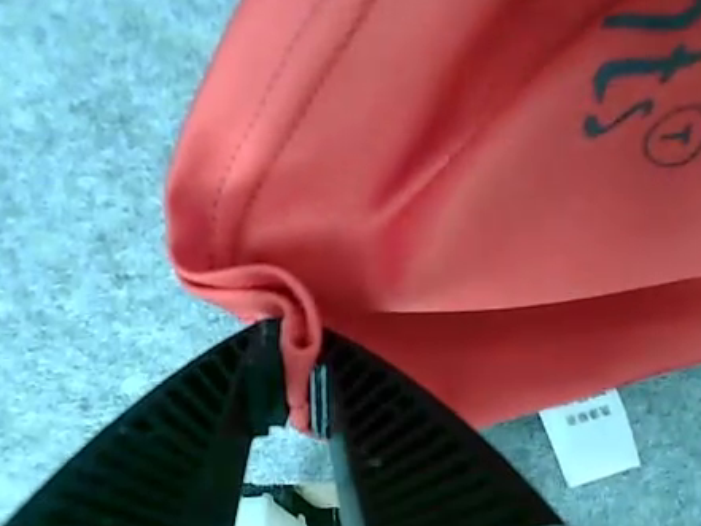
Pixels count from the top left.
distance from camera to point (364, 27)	10 centimeters
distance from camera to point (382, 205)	13 centimeters
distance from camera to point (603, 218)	13 centimeters
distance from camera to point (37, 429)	18 centimeters
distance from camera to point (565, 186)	13 centimeters
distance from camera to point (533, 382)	15 centimeters
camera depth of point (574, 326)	15 centimeters
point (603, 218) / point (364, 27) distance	6 centimeters
